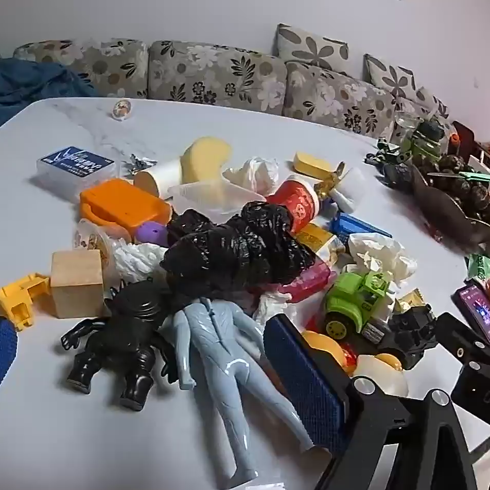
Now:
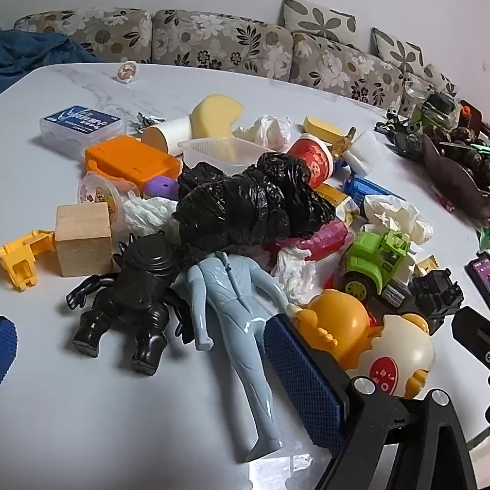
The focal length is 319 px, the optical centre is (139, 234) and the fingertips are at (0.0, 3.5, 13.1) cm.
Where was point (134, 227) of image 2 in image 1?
[124, 274]
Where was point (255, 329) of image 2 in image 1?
[236, 370]
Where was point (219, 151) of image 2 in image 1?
[207, 195]
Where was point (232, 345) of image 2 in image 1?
[214, 384]
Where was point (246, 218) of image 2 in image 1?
[228, 267]
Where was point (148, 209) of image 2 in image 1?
[137, 257]
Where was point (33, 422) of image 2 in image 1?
[29, 448]
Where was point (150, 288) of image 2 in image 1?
[137, 332]
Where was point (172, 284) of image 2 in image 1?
[158, 328]
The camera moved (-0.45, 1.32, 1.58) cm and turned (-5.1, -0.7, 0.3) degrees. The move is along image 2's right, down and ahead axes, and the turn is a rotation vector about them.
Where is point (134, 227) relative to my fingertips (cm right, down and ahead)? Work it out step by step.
In image 1: (124, 274)
Lens distortion: small
Without the rotation = (124, 274) rotated by (5.1, 0.7, -0.3) degrees = (128, 245)
Parallax in y = 245 - 227 = 18 px
Pixels from centre = 245 - 234 = 11 px
Depth = (focal length · move down - pixels from centre · move ahead) / parallax = (319 · 1.32 - 11 · 1.58) / 18 = (421.08 - 17.38) / 18 = 403.7 / 18 = 22.4 cm
Right of the camera = (x - centre x) · depth / focal length = (134 - 139) · 22.4 / 319 = -0.4 cm
Down from the camera = (y - centre y) · depth / focal length = (227 - 234) · 22.4 / 319 = -0.5 cm
Offset = (right, down, depth) - fingertips = (-0.4, -0.5, 22.4) - (0.0, 3.5, 13.1) = (-0.4, -4.0, 9.3) cm
Between the fingers? no
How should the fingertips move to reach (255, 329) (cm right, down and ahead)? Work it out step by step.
In image 1: (236, 370)
Lens distortion: significant, but it mostly cancels in the depth
Without the rotation = (236, 370) rotated by (5.1, 0.7, -0.3) degrees = (238, 338)
Parallax in x = 238 - 255 = -17 px
Pixels from centre = 238 - 139 = 99 px
Depth = (focal length · move right - pixels from centre · move ahead) / parallax = (319 · (-0.45) - 99 · 1.58) / (-17) = (-143.55 - 156.42) / (-17) = -299.97 / (-17) = 17.6 cm
Right of the camera ≈ 7.0 cm
Down from the camera ≈ 5.7 cm
Offset = (right, down, depth) - fingertips = (7.0, 5.7, 17.6) - (0.0, 3.5, 13.1) = (7.0, 2.2, 4.5) cm
Between the fingers? no
